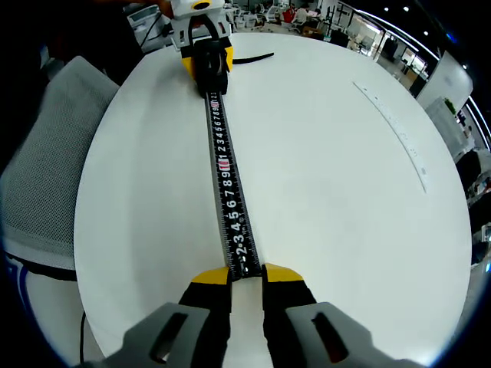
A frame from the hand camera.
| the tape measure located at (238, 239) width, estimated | 0.023 metres |
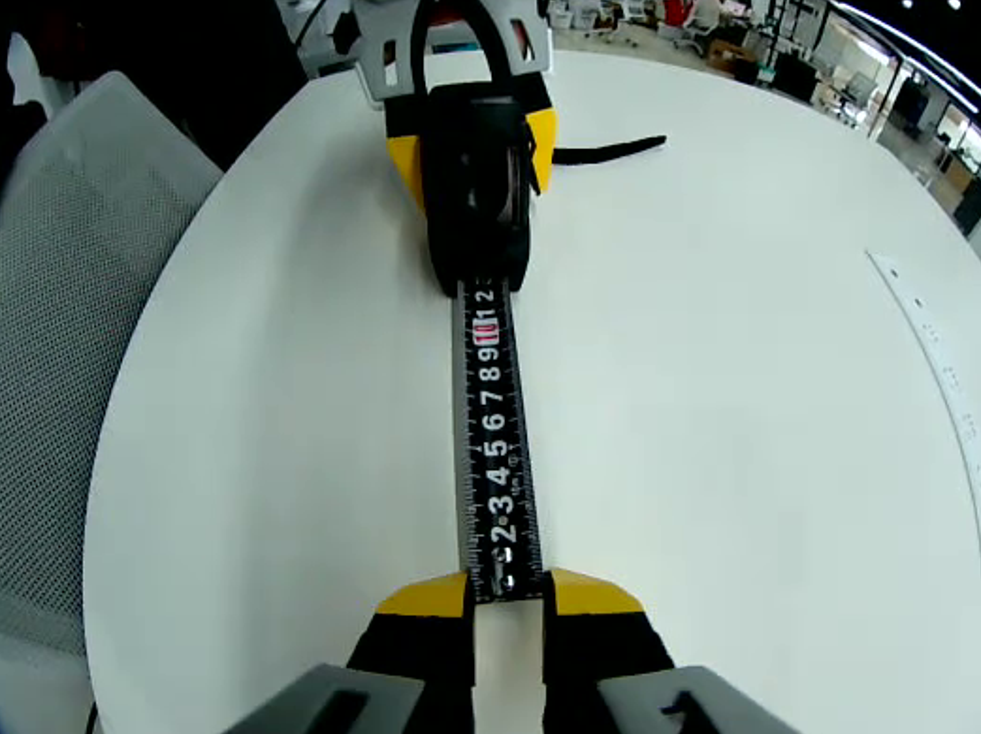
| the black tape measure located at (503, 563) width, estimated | 0.023 metres |
